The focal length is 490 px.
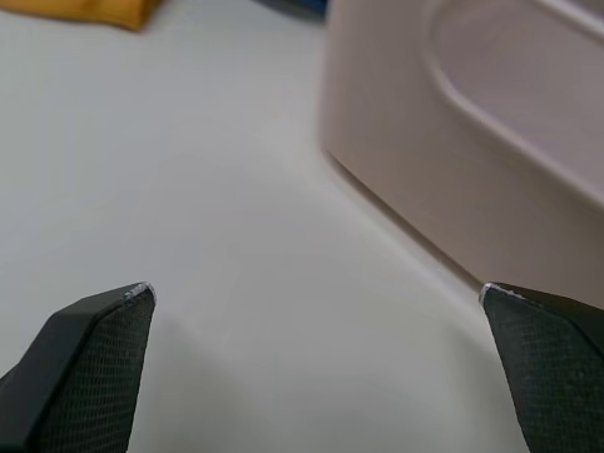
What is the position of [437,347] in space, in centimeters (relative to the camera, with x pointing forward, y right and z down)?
(12.8, 3.5, 3.1)

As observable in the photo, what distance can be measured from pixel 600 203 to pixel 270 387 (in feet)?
0.26

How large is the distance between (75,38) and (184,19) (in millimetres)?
42

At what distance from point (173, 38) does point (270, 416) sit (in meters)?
0.14

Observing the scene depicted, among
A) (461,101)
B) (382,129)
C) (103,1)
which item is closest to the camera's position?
(461,101)

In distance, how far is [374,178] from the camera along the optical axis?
154 mm

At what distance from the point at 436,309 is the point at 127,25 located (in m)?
0.15

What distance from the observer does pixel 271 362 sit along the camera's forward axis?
11.9 centimetres

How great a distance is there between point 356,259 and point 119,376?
81 millimetres

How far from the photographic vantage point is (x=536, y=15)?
0.288 feet

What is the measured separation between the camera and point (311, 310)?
0.429 ft

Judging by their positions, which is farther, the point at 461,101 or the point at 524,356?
the point at 461,101

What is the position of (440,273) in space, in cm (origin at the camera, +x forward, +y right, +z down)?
(14.4, 4.0, 1.4)

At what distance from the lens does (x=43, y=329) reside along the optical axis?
0.07 m

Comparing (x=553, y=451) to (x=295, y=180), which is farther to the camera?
(x=295, y=180)

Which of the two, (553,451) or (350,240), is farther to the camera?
(350,240)

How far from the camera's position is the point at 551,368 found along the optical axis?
0.252 ft

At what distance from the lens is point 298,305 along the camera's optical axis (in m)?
0.13

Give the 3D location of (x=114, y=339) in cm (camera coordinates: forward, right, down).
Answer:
(7.7, -3.0, 1.8)

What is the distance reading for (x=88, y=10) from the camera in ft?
0.61

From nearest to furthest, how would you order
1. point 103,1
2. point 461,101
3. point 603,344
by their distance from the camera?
point 603,344 → point 461,101 → point 103,1

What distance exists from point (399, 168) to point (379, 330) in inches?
1.85

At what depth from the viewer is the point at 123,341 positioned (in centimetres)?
8.1
